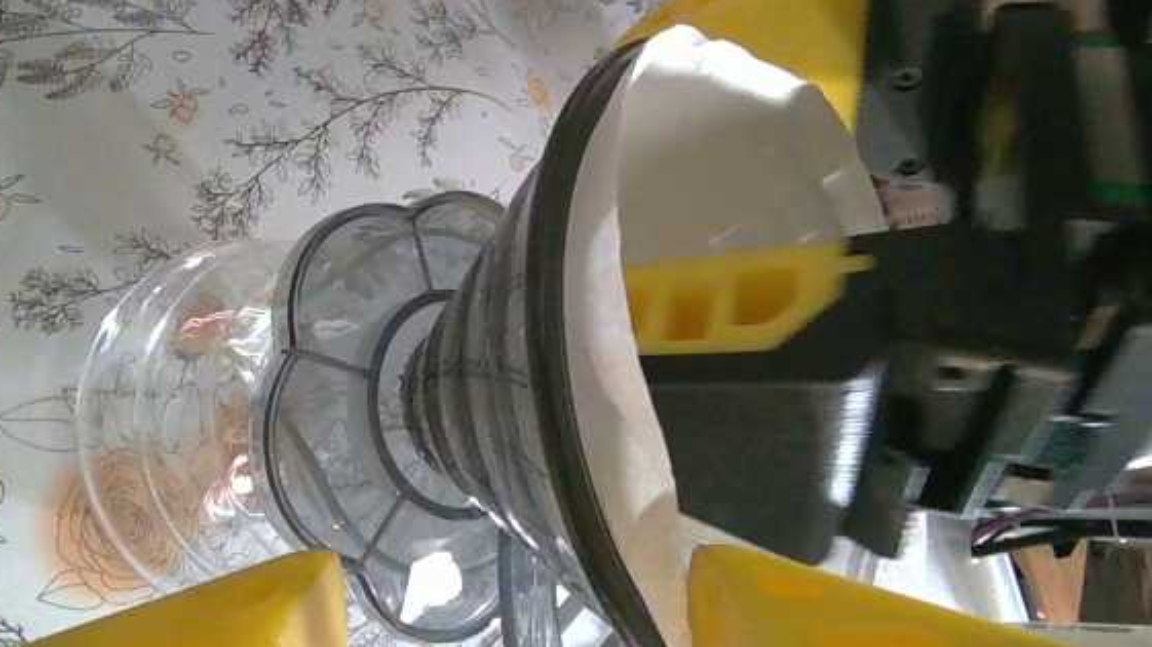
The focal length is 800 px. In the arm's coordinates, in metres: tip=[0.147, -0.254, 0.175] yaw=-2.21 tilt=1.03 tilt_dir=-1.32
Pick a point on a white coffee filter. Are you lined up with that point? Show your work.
White coffee filter: pixel (721, 167)
Going straight down, the gripper lands at: (59, 552)
Gap right in the image ≈ 0.054 m
Gap up in the image ≈ 0.069 m
Image right, in the arm's axes = (cos(yaw), sin(yaw)) = (cos(-2.21), sin(-2.21)) = (-0.597, -0.803)
Image up, in the arm's axes = (-sin(yaw), cos(yaw)) = (0.803, -0.597)
Move = gap right × image right + gap up × image up = 0.054 × (-0.597, -0.803) + 0.069 × (0.803, -0.597) = (0.023, -0.085) m
Goal = tip + move = (0.147, -0.254) + (0.023, -0.085) = (0.170, -0.339) m
Distance to move = √(0.023² + (-0.085)²) = 0.088 m
Lined up (within 0.02 m)? 0.088 ≥ 0.02, so no
